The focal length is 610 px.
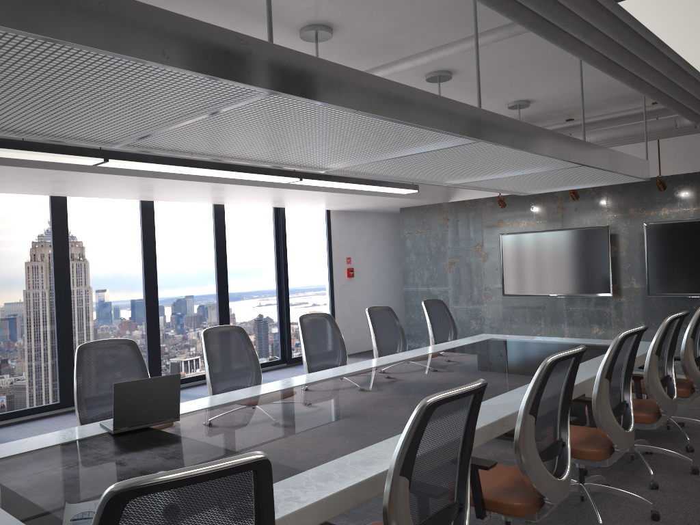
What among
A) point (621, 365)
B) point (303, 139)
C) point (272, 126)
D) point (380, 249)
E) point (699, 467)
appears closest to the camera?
point (272, 126)

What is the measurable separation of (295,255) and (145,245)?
8.66 ft

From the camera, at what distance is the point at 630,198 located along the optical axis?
26.4ft

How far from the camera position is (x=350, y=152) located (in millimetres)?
3908

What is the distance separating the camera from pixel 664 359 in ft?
14.7

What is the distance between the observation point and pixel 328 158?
4.07 meters

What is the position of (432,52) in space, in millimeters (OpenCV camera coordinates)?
(621, -1579, 4570)

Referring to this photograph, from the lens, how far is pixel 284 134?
3.27 metres

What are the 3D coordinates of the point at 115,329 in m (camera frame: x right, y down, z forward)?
(-2.97, 0.85, 7.69)

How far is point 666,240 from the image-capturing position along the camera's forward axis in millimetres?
7636

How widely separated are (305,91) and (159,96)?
0.59 metres

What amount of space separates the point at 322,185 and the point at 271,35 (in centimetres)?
406

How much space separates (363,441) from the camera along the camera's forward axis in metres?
2.89

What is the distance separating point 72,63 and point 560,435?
269 cm

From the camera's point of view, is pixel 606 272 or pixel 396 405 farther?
pixel 606 272

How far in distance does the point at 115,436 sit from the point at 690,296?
22.7ft

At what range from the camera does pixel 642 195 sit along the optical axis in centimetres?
792

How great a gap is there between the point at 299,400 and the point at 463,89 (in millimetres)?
3890

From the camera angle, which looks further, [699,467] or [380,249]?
[380,249]

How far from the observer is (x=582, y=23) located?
3.24 metres

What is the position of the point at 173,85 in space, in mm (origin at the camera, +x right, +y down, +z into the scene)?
(-678, -681, 2335)

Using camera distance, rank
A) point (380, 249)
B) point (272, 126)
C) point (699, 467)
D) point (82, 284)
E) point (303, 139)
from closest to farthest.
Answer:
point (272, 126) → point (303, 139) → point (699, 467) → point (82, 284) → point (380, 249)

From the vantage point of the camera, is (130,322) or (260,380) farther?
(130,322)
